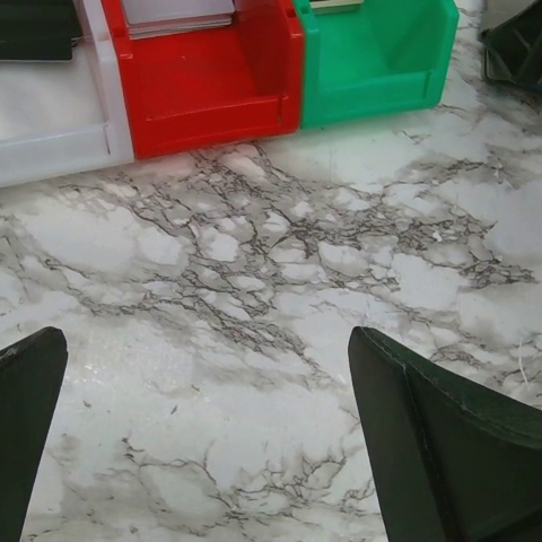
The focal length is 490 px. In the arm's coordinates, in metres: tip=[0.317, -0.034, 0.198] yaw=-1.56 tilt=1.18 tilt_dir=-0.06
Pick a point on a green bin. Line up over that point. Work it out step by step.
Green bin: pixel (378, 45)
Spot straight below the gripper: (170, 386)
Error right in the image ≈ 0.165 m
Error up in the image ≈ 0.284 m
Image right, in the arm's axes = (cos(yaw), sin(yaw)) = (cos(-1.56), sin(-1.56)) = (0.011, -1.000)
Image up, in the arm's axes = (-sin(yaw), cos(yaw)) = (1.000, 0.011)
Move = error right * image right + error up * image up = 0.165 * (0.011, -1.000) + 0.284 * (1.000, 0.011) = (0.286, -0.162) m
Target = tip + move = (0.317, -0.034) + (0.286, -0.162) = (0.603, -0.196) m
Distance to move = sqrt(0.286^2 + (-0.162)^2) = 0.329 m
Lined up to begin with (within 0.02 m)? 0.329 >= 0.02, so no
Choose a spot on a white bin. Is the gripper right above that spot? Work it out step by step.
White bin: pixel (17, 123)
Spot straight below the gripper: (170, 386)
Error right in the image ≈ -0.117 m
Error up in the image ≈ 0.183 m
Image right, in the arm's axes = (cos(yaw), sin(yaw)) = (cos(-1.56), sin(-1.56)) = (0.011, -1.000)
Image up, in the arm's axes = (-sin(yaw), cos(yaw)) = (1.000, 0.011)
Move = error right * image right + error up * image up = -0.117 * (0.011, -1.000) + 0.183 * (1.000, 0.011) = (0.182, 0.119) m
Target = tip + move = (0.317, -0.034) + (0.182, 0.119) = (0.499, 0.085) m
Distance to move = sqrt(0.182^2 + 0.119^2) = 0.217 m
Lined up (within 0.02 m)? 0.217 >= 0.02, so no
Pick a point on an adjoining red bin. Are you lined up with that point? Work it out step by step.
Adjoining red bin: pixel (209, 79)
Spot straight below the gripper: (170, 386)
Error right in the image ≈ 0.022 m
Error up in the image ≈ 0.235 m
Image right, in the arm's axes = (cos(yaw), sin(yaw)) = (cos(-1.56), sin(-1.56)) = (0.011, -1.000)
Image up, in the arm's axes = (-sin(yaw), cos(yaw)) = (1.000, 0.011)
Move = error right * image right + error up * image up = 0.022 * (0.011, -1.000) + 0.235 * (1.000, 0.011) = (0.235, -0.019) m
Target = tip + move = (0.317, -0.034) + (0.235, -0.019) = (0.552, -0.053) m
Distance to move = sqrt(0.235^2 + (-0.019)^2) = 0.236 m
Lined up (within 0.02 m)? 0.236 >= 0.02, so no
